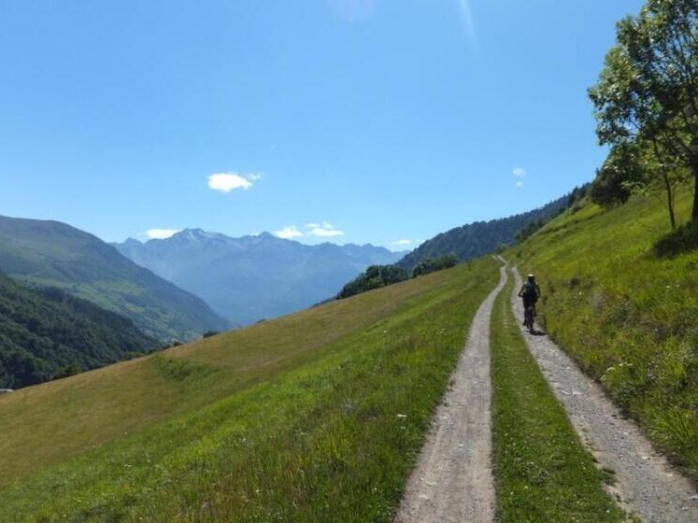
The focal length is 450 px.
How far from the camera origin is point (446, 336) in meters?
24.5

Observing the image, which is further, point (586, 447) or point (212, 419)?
point (212, 419)

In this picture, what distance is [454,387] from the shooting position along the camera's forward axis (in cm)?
1611

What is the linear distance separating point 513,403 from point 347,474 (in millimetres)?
7022

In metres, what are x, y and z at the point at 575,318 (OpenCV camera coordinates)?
(11.86, 3.03, 23.49)

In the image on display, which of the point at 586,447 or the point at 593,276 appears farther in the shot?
the point at 593,276

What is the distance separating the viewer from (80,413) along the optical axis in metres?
53.0

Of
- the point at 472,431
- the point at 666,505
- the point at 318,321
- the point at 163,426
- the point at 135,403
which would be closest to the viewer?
the point at 666,505

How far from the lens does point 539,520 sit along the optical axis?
779cm

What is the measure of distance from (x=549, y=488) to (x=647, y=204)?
2733 inches

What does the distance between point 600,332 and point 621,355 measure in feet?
12.0

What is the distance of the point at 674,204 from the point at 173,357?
216 feet

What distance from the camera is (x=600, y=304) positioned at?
21237mm

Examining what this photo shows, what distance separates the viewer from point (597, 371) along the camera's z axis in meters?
16.6

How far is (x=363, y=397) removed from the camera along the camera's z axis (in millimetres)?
15079

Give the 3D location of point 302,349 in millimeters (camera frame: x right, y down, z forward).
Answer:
(-5483, 10355, 52185)

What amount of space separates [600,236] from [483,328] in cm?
3379

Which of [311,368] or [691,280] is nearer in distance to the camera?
[691,280]

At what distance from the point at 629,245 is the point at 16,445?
201 ft

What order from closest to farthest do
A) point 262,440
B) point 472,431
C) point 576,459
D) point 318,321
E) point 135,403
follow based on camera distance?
point 576,459, point 472,431, point 262,440, point 135,403, point 318,321

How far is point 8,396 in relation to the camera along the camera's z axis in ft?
244

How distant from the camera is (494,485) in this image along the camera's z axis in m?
9.16

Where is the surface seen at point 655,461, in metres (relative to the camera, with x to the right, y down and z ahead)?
(6.83, 4.48, 9.99)
